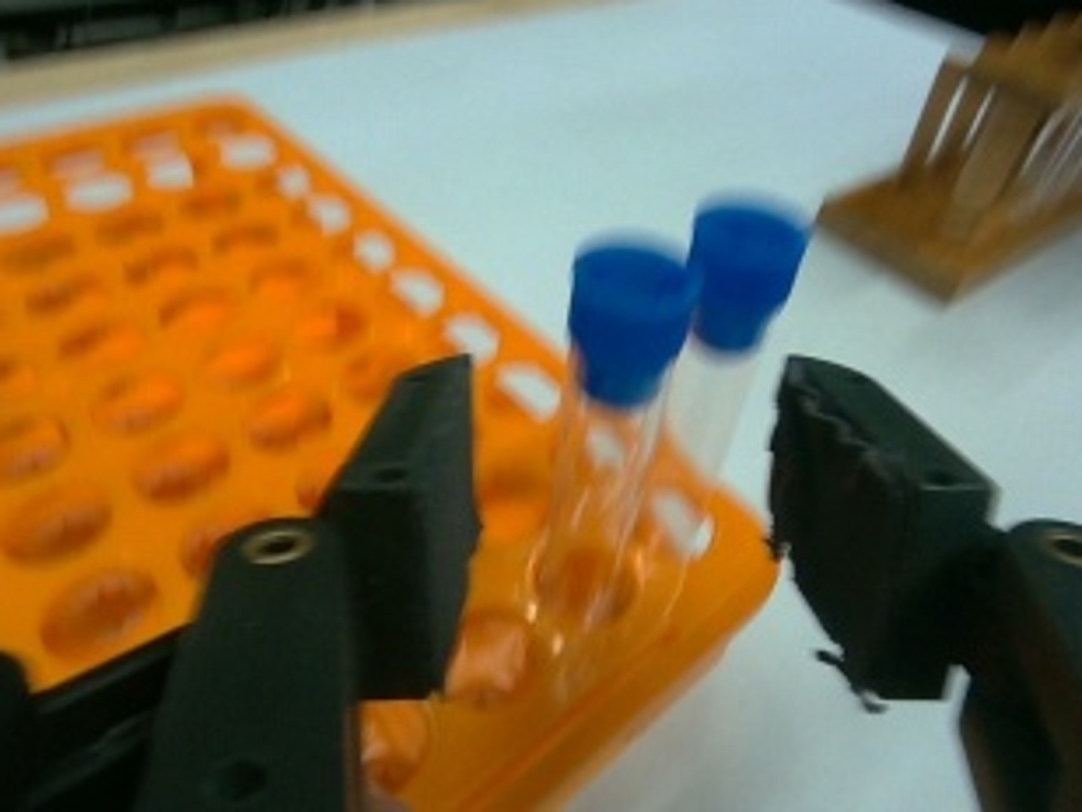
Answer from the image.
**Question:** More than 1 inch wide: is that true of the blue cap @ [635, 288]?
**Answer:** no

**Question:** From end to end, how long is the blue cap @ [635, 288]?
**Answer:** ~0.8 inches

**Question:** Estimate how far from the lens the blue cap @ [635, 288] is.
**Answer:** ~3.7 inches

